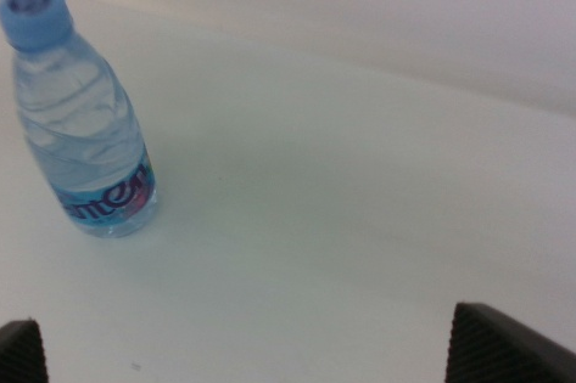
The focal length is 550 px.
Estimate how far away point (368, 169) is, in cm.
41.6
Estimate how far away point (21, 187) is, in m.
0.409
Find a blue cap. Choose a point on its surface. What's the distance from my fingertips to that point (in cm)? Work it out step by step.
Where the fingertips would meet: pixel (252, 369), depth ≈ 11.9 cm
Blue cap: pixel (35, 20), depth ≈ 25.9 cm
Ahead = object depth − fingertip depth = 25.9 − 11.9 = 14.0 cm
Right of the fingertips ≈ -9.3 cm
Down from the fingertips ≈ -12.7 cm
Total distance = √(ahead² + right² + down²) = √(14.0² + (-9.3)² + (-12.7)²) = 21.1 cm
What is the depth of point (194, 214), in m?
0.396
